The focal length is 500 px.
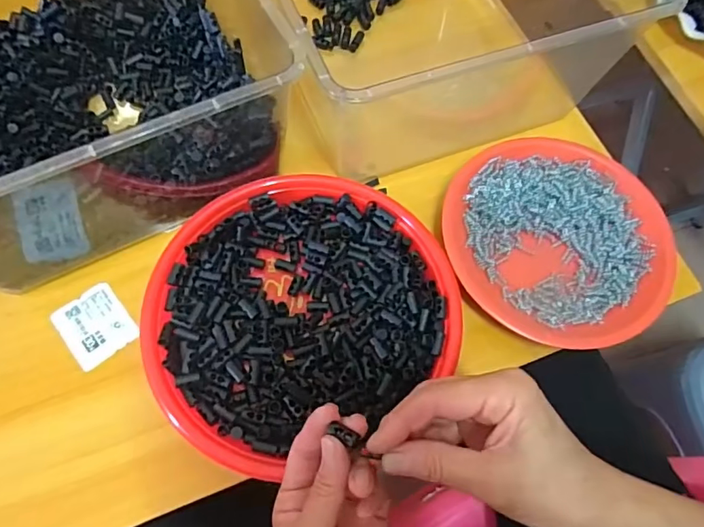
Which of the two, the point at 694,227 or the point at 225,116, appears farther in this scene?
the point at 694,227

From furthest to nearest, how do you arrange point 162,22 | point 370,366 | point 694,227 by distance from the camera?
1. point 694,227
2. point 162,22
3. point 370,366

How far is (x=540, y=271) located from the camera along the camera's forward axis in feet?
1.43

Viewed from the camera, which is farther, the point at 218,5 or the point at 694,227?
the point at 694,227

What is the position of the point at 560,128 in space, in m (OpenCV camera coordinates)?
(0.212, -0.138, 0.508)

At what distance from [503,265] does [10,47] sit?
1.586ft

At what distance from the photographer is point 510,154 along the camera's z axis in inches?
18.30

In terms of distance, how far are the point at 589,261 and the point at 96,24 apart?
50.9cm

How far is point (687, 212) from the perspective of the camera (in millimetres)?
1064

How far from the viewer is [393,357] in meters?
0.39

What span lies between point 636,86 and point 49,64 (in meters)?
0.82

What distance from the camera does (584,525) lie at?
24.7 cm

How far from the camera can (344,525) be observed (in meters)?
0.30

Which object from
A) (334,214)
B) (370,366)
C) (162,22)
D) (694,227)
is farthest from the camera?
(694,227)

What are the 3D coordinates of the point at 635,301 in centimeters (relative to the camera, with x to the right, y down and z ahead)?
(23.3, 3.2, 41.3)

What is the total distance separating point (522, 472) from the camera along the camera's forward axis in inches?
9.76

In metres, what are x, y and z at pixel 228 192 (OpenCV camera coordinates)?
(-0.105, -0.061, 0.428)

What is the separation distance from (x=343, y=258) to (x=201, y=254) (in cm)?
11.8

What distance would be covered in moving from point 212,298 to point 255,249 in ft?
0.19

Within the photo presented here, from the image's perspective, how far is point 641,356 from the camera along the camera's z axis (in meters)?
0.87

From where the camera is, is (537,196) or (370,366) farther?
(537,196)

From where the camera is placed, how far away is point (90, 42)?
0.48 metres

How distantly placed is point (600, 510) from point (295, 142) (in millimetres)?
375
